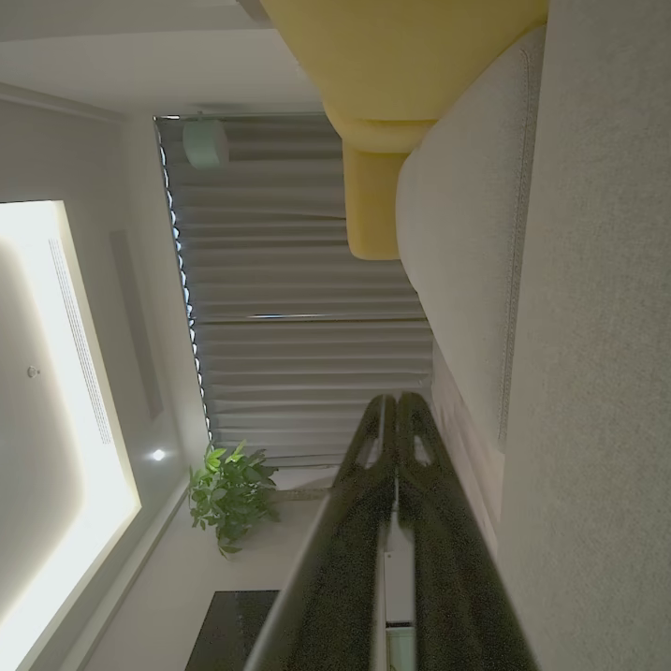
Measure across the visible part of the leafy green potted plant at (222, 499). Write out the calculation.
Real size ≈ 68.4 cm
Edges: (193, 523), (267, 465)
Size in the image = √((267 − 193)² + (523 − 465)²) = 94 px
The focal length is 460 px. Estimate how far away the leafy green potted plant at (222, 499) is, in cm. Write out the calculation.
Depth = focal length × real size / size in the image = 460 × 68.4 / 94 = 334.7 cm
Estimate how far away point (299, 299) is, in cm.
382.3
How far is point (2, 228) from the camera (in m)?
2.286
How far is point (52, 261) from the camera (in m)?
2.661
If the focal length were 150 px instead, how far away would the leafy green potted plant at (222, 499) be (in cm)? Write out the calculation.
Depth = focal length × real size / size in the image = 150 × 68.4 / 94 = 109.1 cm
